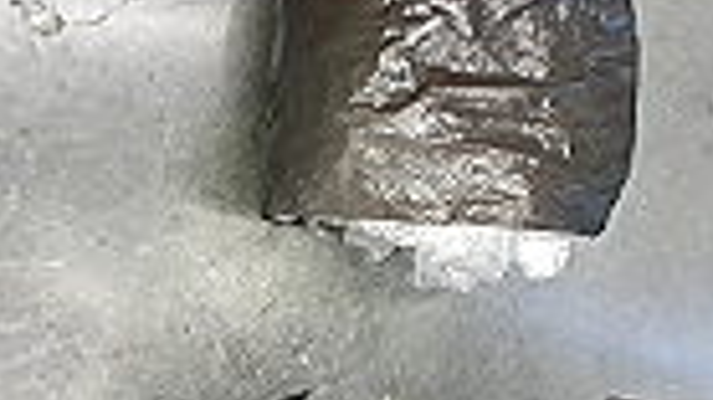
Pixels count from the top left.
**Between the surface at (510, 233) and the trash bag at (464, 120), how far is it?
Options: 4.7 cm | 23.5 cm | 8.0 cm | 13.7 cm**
8.0 cm

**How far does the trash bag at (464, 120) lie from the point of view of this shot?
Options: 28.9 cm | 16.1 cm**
28.9 cm

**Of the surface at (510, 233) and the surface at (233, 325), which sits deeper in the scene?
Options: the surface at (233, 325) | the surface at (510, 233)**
the surface at (233, 325)

